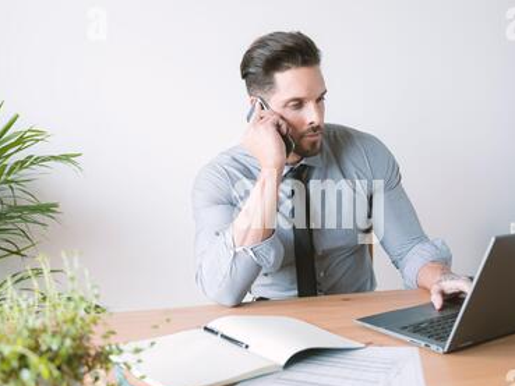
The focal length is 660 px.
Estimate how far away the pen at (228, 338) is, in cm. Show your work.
Edge pixels: (203, 327), (248, 347)
True span parallel to the image plane ≈ 8.5 cm
Span in pixels = √((248 − 203)² + (347 − 327)²) = 49 px
Depth = focal length × true span / span in pixels = 660 × 8.5 / 49 = 114.5 cm
